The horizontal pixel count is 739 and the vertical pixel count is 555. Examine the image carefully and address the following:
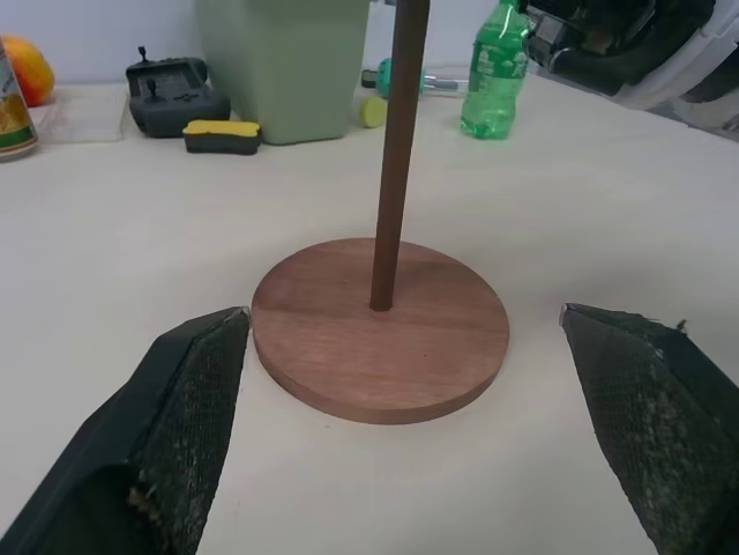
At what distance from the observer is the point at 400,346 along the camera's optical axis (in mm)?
225

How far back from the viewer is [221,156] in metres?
0.440

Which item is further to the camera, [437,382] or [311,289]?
[311,289]

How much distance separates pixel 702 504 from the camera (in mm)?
61

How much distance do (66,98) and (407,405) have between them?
57.3 cm

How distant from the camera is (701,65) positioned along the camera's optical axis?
0.151m

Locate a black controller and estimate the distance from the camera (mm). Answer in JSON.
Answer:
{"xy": [173, 93], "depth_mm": 476}

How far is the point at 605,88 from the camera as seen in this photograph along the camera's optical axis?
0.165 metres

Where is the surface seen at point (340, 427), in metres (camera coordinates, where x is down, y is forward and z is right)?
(0.064, 0.200, -0.013)

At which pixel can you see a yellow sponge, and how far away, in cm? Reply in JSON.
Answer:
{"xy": [223, 135], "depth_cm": 43.3}

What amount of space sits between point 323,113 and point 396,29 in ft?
1.065

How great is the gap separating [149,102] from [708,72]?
1.509 feet

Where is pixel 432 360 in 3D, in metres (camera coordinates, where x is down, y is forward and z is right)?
(0.038, 0.219, 0.030)

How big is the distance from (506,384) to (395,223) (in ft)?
0.316

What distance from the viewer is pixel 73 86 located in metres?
0.572

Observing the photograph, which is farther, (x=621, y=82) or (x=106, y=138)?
(x=106, y=138)

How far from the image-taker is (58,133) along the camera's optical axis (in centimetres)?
44.7

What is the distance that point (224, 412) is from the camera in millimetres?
86

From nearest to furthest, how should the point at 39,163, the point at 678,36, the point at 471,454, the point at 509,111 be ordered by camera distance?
the point at 678,36
the point at 471,454
the point at 39,163
the point at 509,111
